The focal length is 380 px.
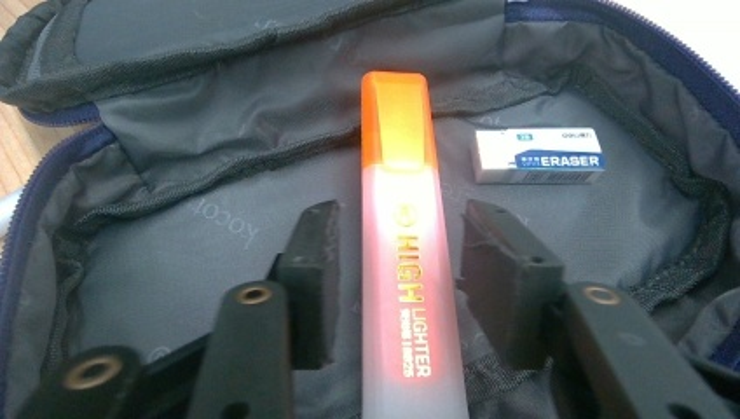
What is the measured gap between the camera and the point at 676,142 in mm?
131

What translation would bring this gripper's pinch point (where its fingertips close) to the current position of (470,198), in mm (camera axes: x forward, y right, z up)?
(23, 27, 10)

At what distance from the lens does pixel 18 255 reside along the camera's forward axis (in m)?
0.094

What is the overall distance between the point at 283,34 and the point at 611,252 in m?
0.130

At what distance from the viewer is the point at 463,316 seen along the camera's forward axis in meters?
0.106

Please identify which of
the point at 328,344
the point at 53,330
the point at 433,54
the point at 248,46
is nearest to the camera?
the point at 328,344

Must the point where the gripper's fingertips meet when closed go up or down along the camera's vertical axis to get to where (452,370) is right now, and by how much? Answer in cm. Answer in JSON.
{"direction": "down", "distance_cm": 3.3}

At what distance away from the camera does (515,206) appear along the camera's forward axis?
5.27 inches

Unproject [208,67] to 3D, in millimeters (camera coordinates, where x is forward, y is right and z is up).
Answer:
(130, -55, 49)

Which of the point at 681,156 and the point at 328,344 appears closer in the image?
the point at 328,344

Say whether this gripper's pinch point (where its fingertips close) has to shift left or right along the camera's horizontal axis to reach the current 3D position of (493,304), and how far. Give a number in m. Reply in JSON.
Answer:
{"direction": "right", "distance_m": 0.017}

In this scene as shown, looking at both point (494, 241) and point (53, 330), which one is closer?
point (494, 241)

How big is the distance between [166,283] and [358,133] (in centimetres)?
8.4

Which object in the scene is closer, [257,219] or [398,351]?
[398,351]

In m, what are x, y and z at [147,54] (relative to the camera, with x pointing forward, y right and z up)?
(0.124, -0.073, 0.051)

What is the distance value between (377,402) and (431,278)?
0.033 m

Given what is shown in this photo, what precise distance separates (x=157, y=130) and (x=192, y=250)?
44 mm

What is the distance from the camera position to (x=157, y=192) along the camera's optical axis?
0.132m

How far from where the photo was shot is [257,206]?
0.132 m

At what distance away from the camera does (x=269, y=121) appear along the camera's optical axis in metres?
0.142

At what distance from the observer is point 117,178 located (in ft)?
0.430

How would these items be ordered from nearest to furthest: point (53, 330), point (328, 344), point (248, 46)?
point (328, 344), point (53, 330), point (248, 46)

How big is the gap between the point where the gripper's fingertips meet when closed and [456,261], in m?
0.020

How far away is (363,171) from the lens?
0.119 m

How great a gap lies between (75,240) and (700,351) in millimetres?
179

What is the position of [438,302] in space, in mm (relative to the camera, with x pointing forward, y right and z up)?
(98, 18, -24)

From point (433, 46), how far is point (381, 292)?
0.334 feet
